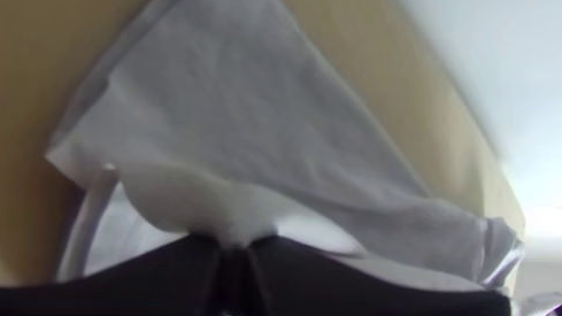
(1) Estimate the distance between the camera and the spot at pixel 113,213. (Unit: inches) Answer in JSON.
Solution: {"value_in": 6.0}
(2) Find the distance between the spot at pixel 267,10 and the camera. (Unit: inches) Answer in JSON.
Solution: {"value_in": 9.2}
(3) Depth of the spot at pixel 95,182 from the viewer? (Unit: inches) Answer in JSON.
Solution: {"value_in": 6.2}
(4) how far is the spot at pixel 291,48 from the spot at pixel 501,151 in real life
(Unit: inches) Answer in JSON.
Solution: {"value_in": 29.6}
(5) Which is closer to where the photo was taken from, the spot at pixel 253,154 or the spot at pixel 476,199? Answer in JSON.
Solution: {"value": "spot at pixel 253,154"}
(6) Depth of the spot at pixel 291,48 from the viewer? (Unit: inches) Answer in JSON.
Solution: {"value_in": 9.9}
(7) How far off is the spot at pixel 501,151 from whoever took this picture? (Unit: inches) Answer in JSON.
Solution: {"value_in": 31.9}
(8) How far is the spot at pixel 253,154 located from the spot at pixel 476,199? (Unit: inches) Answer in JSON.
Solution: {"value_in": 16.3}
